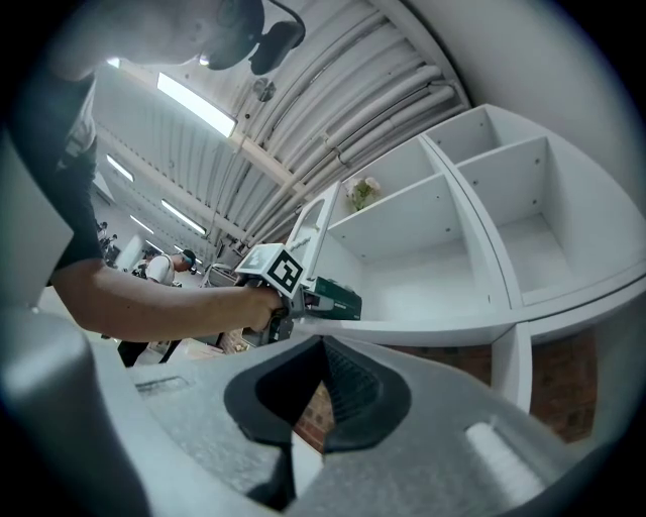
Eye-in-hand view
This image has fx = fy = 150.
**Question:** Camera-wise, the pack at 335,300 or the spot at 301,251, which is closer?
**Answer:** the pack at 335,300

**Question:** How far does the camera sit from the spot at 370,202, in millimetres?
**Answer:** 626 millimetres

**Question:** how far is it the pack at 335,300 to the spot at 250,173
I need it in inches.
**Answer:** 93.5 inches

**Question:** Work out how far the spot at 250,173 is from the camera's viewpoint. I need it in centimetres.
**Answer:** 194.7 centimetres

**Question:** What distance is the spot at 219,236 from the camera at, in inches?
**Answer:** 148.6 inches

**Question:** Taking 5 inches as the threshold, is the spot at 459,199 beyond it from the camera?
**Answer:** yes

